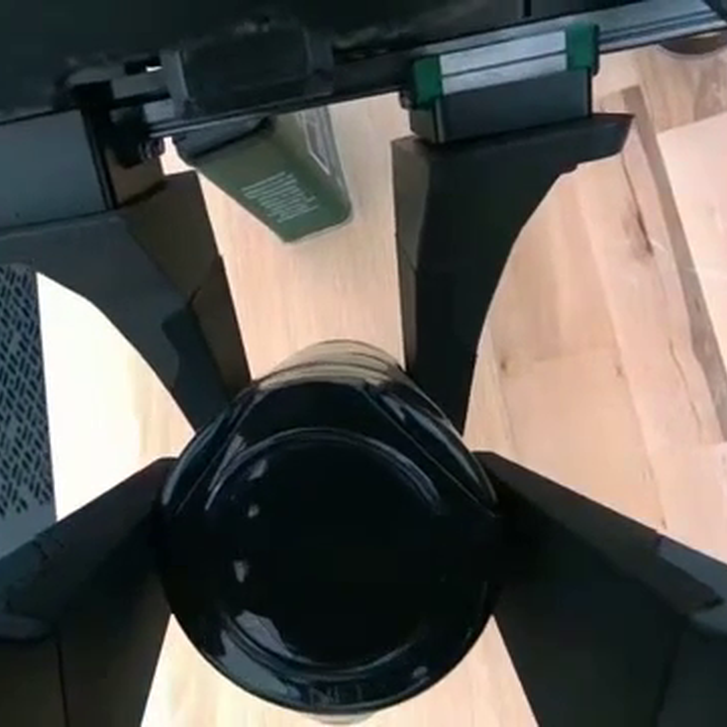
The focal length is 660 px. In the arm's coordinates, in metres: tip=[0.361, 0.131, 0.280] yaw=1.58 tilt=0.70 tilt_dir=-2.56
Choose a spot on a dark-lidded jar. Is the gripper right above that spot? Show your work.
Dark-lidded jar: pixel (330, 524)
Where the gripper would land: (334, 484)
Gap right in the image: about 0.009 m
Gap up in the image: about -0.006 m
Image right, in the arm's axes = (cos(yaw), sin(yaw)) = (cos(1.58), sin(1.58)) = (-0.009, 1.000)
Image up, in the arm's axes = (-sin(yaw), cos(yaw)) = (-1.000, -0.009)
Move = gap right * image right + gap up * image up = 0.009 * (-0.009, 1.000) + (-0.006) * (-1.000, -0.009) = (0.006, 0.009) m
New position = tip + move = (0.361, 0.131) + (0.006, 0.009) = (0.367, 0.140) m
Distance to move = sqrt(0.006^2 + 0.009^2) = 0.011 m
Lined up (within 0.02 m)? 0.011 < 0.02, so yes
